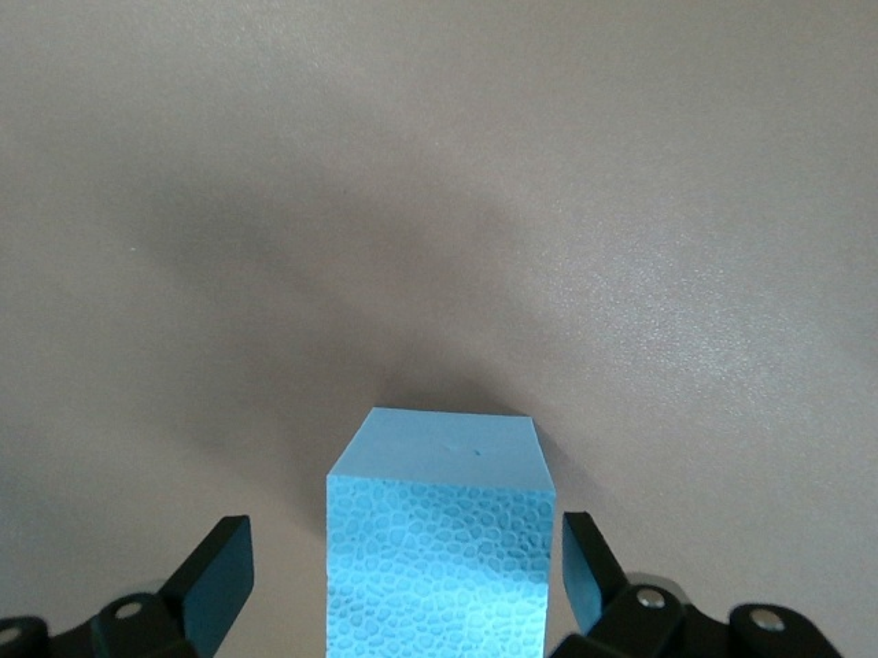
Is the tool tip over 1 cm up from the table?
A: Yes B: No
A
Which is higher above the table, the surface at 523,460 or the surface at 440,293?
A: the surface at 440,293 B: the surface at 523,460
B
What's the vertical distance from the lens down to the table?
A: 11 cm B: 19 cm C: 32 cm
B
